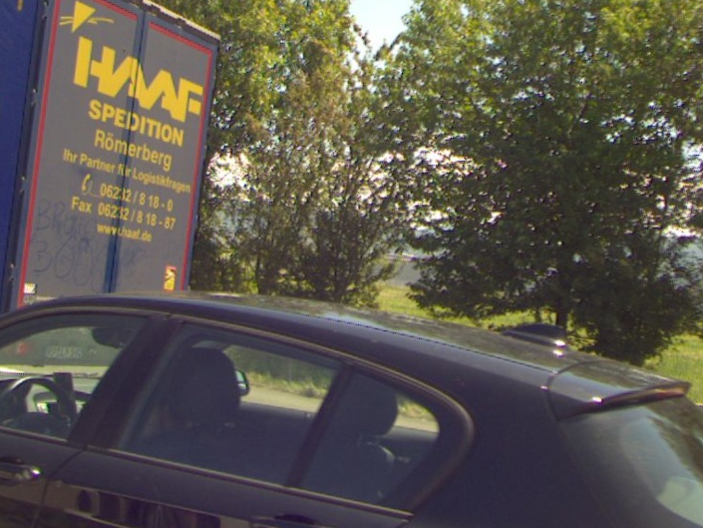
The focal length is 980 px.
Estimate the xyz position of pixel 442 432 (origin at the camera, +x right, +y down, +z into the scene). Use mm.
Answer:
(226, 407, 2472)

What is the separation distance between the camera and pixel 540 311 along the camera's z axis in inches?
719

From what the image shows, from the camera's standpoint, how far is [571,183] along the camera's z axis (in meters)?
17.4

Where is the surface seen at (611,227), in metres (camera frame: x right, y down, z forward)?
(4.51, -0.61, 17.36)

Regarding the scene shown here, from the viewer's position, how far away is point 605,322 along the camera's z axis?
17.1 meters

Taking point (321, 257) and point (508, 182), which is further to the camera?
point (321, 257)

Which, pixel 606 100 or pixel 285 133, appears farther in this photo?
pixel 285 133

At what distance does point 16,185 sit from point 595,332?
42.2ft

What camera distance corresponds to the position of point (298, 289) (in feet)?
68.1

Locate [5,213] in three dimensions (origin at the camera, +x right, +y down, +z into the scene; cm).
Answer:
(-306, -43, 855)

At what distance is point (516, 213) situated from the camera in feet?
59.1

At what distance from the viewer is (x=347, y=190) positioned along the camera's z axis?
21.0 metres

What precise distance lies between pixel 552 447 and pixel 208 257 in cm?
683

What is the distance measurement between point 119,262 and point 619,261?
11.3 meters

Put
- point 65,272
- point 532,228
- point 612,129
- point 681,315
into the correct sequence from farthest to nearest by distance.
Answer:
point 612,129 → point 532,228 → point 681,315 → point 65,272

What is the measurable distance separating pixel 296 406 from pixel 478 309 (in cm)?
1476

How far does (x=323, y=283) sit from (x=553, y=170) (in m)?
5.58

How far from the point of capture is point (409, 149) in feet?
64.7

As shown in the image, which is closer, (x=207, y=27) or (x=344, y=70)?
(x=207, y=27)

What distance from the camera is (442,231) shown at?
64.5 ft

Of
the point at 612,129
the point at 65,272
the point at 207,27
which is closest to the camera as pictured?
the point at 65,272

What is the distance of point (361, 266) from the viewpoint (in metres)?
21.3

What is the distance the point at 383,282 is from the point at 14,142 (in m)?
13.8
